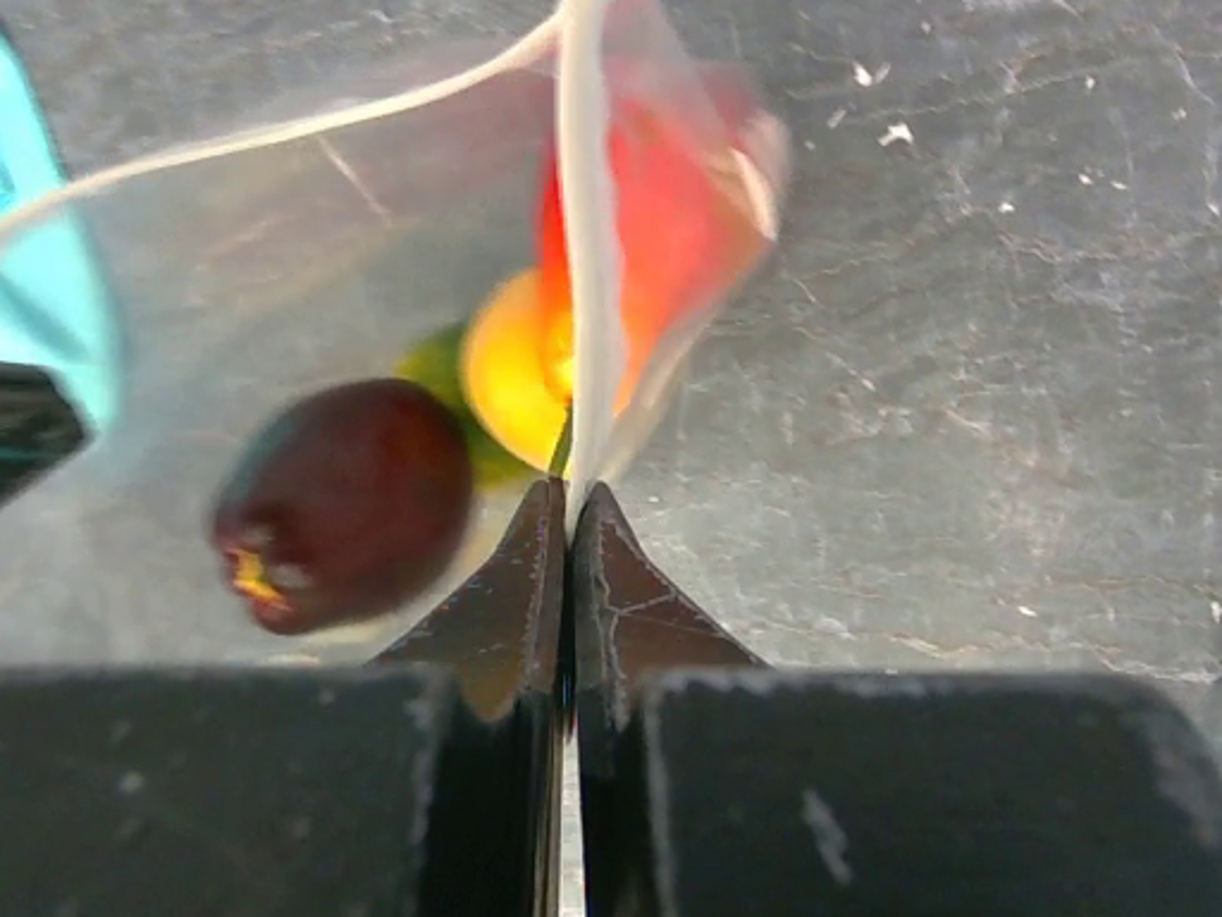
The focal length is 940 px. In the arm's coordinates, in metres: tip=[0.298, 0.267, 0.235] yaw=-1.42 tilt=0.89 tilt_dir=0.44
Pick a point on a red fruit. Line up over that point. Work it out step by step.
Red fruit: at (340, 514)
Going straight down, the gripper lands at: (763, 403)
Offset right in the picture ≈ -0.100 m
Offset up in the picture ≈ -0.025 m
Picture right, in the arm's axes = (cos(yaw), sin(yaw)) = (cos(-1.42), sin(-1.42)) = (0.150, -0.989)
Picture up, in the arm's axes = (-sin(yaw), cos(yaw)) = (0.989, 0.150)
Move = offset right × picture right + offset up × picture up = -0.100 × (0.150, -0.989) + (-0.025) × (0.989, 0.150) = (-0.040, 0.095) m
Goal = tip + move = (0.298, 0.267) + (-0.040, 0.095) = (0.258, 0.362) m
Distance to move = √((-0.040)² + 0.095²) = 0.103 m
Lined up already (within 0.02 m)? 0.103 ≥ 0.02, so no
